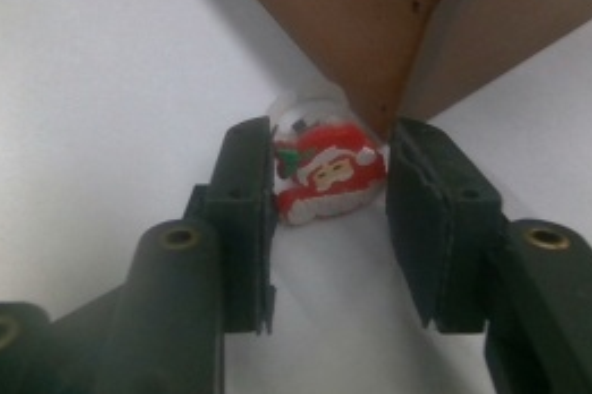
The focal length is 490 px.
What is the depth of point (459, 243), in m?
0.068
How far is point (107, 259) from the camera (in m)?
0.105
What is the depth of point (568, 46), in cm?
13.4
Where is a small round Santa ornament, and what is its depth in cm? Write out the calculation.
Pixel: (330, 159)
Edge pixels: (276, 160), (374, 138)
Apparent size = sqrt((374 - 276)**2 + (160 - 138)**2) = 100 px
True size ~ 1.7 cm
Depth = focal length * true size / apparent size = 490 * 1.7 / 100 = 8.3 cm
